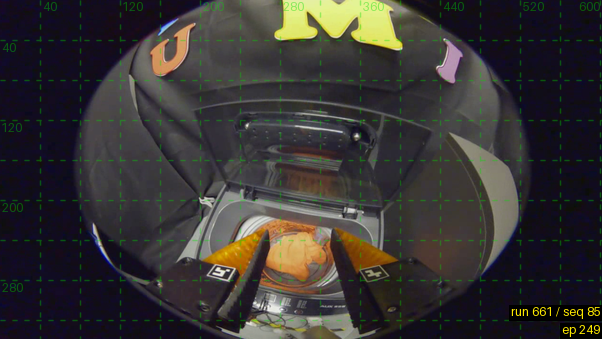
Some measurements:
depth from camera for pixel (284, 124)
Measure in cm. It's about 18.6 cm away.
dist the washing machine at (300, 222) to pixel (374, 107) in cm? Roughly 46.8 cm in a straight line.
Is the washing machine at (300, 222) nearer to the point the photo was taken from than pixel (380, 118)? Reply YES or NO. NO.
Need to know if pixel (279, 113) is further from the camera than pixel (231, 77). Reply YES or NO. NO.
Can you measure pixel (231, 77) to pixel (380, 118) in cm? 49.7 cm or so.
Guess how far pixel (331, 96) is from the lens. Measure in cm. It's about 43.2 cm away.
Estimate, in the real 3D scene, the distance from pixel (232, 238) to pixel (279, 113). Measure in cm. I get 32.9 cm.
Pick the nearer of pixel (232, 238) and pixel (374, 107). Pixel (232, 238) is closest.
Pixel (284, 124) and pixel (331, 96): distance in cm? Close to 34.2 cm.
